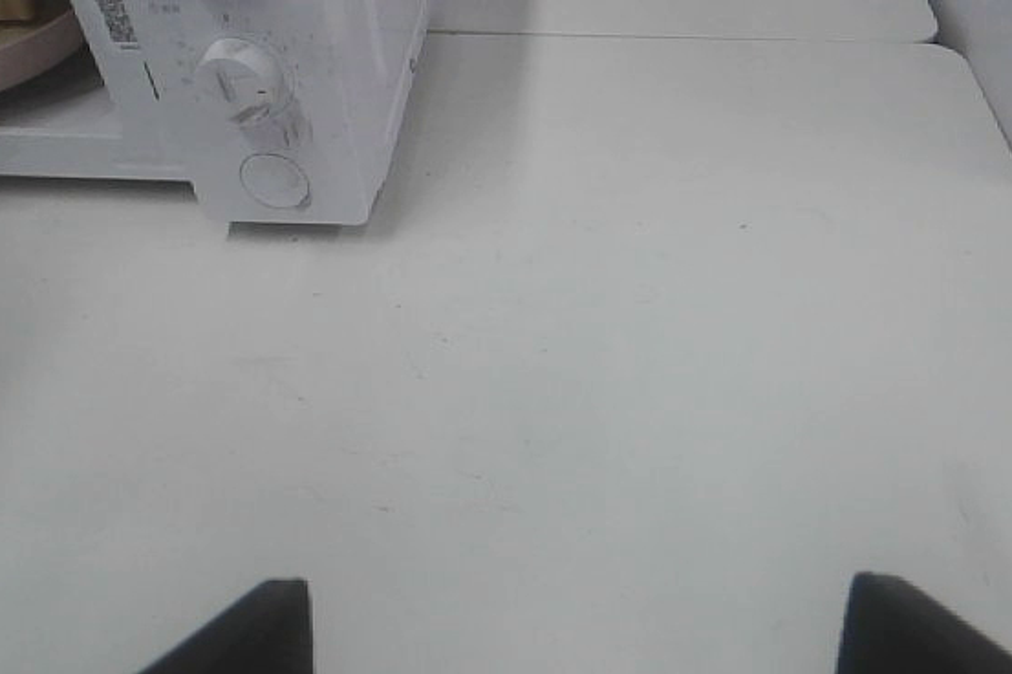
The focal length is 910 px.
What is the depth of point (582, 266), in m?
0.53
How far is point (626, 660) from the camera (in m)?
0.37
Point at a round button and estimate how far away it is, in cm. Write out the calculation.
Pixel: (275, 180)
Edges: (240, 181), (308, 181)
Apparent span = 308 − 240 = 68 px
Real span ≈ 3.7 cm
Distance from the camera = focal length × real span ÷ apparent span = 910 × 3.7 ÷ 68 = 49.5 cm
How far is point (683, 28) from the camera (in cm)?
70.7
